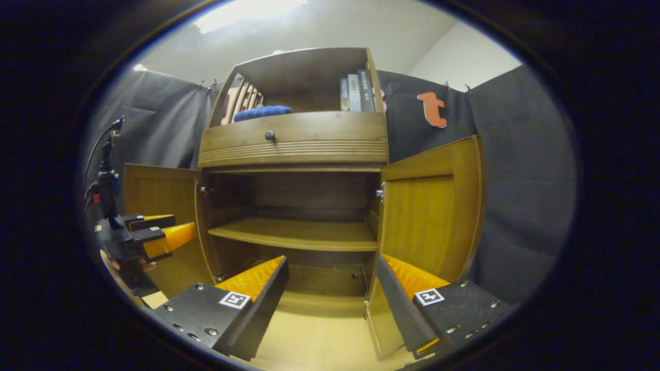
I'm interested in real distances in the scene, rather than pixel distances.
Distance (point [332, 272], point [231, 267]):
18 inches
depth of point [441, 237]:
6 inches
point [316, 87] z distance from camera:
30 inches
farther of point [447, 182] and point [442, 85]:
point [442, 85]
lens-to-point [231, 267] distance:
21 inches
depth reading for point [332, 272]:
27 inches
